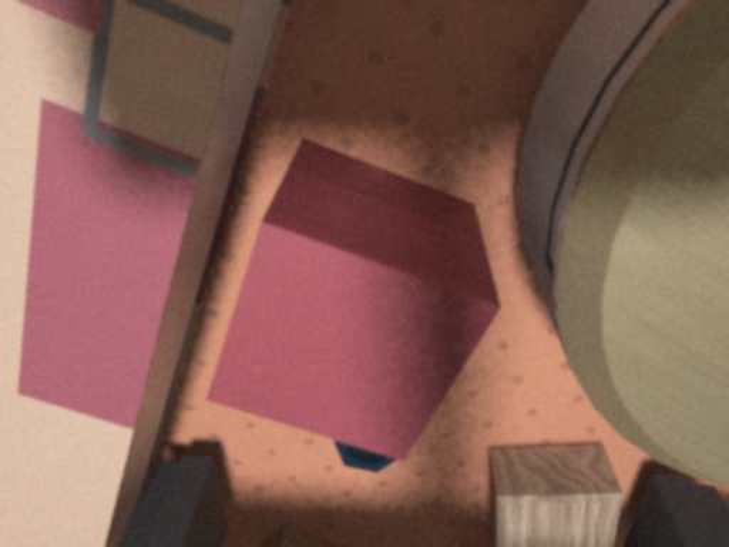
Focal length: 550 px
**Question:** Find the depth of the block near (553, 496).
**Answer:** Estimated at 4.4 inches.

**Question:** Of point (524, 259) and the cube near (356, 304), which sits deeper in the scene?
**Answer:** I think point (524, 259).

**Question:** Please report the distance between the lens and point (211, 368).
**Answer:** About 4.6 inches from the camera.

